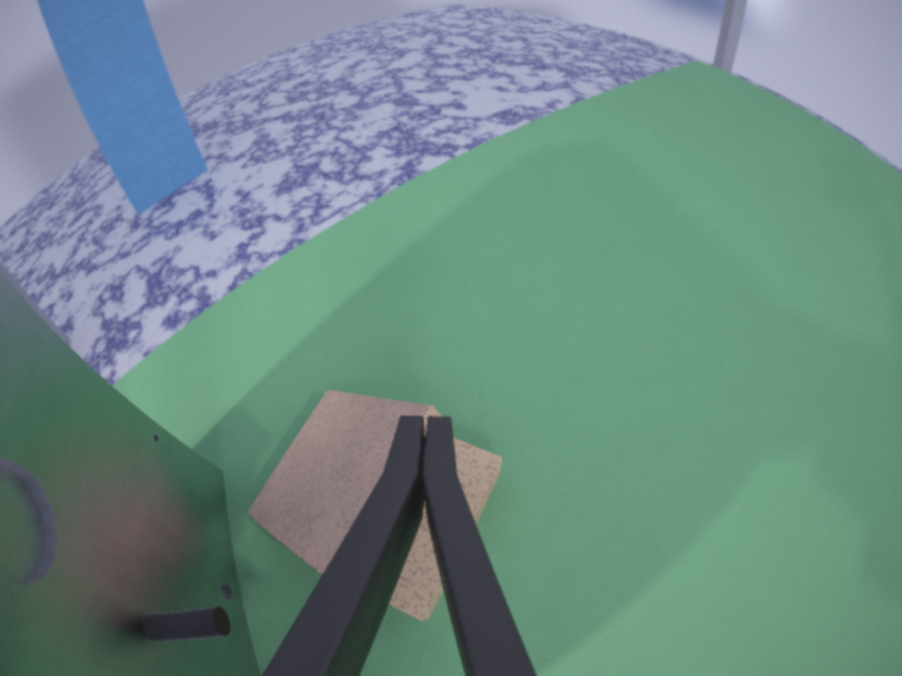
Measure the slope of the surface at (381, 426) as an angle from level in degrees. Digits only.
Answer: 29
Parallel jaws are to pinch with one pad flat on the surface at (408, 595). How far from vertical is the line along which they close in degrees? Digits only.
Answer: 0
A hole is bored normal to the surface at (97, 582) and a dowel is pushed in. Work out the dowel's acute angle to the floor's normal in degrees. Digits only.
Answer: 90
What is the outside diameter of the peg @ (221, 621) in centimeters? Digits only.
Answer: 1.1
